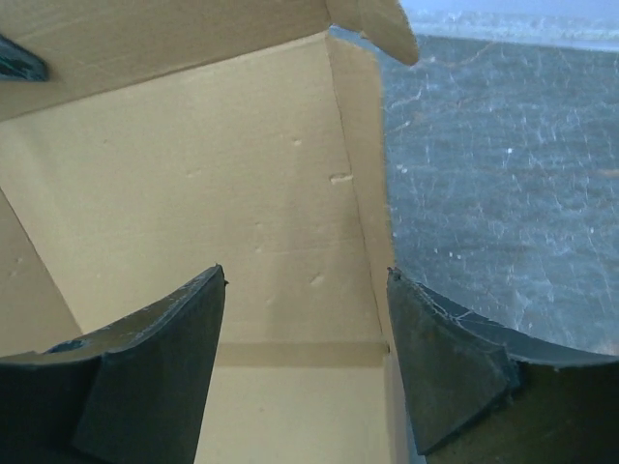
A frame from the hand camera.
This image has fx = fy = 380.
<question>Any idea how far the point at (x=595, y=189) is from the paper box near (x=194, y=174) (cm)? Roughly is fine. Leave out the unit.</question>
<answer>36</answer>
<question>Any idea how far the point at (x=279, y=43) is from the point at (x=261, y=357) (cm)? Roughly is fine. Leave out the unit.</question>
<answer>22</answer>
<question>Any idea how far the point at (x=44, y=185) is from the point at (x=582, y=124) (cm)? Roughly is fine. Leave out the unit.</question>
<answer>48</answer>
